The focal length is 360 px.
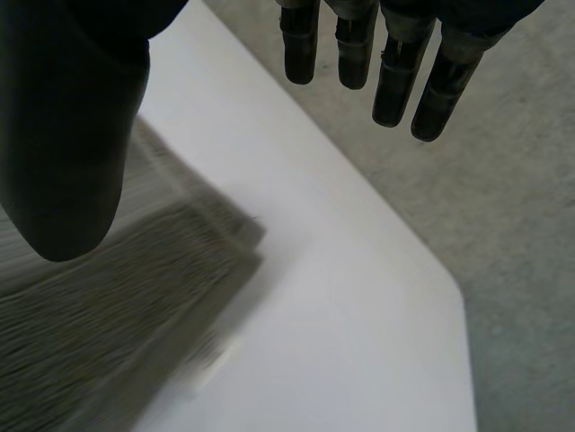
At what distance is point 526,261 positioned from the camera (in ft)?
1.865

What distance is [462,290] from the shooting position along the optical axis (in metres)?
0.624

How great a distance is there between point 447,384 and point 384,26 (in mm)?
492

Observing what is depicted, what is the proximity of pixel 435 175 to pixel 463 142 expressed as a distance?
0.064 metres

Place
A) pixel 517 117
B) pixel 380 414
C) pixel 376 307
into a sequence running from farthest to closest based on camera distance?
pixel 517 117
pixel 376 307
pixel 380 414

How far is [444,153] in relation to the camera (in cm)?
56.1

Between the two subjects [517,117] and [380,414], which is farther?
[517,117]

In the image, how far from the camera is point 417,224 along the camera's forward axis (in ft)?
2.022

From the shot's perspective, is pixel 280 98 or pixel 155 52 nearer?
pixel 155 52

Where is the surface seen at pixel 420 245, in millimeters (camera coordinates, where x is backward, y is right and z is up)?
(-609, 235, -55)

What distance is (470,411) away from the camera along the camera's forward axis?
0.381 m

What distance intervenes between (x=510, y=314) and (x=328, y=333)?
1.572 ft

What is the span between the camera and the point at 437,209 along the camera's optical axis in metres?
0.595

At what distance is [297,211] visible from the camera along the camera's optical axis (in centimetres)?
38.5

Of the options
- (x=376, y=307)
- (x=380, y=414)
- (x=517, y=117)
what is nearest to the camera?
(x=380, y=414)

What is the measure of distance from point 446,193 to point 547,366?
360 millimetres

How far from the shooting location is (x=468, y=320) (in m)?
0.639

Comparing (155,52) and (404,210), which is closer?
(155,52)

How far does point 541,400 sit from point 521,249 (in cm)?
30.2

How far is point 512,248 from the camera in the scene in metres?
0.570

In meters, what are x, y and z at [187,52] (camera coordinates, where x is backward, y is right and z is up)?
(-0.458, -0.126, 0.208)

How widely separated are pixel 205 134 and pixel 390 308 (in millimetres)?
274

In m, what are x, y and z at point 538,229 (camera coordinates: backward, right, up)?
(-0.545, 0.396, -0.025)
